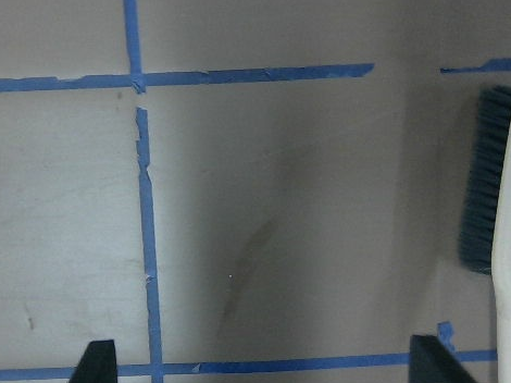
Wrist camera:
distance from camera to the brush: 356 millimeters
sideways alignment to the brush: 186 millimeters to the right
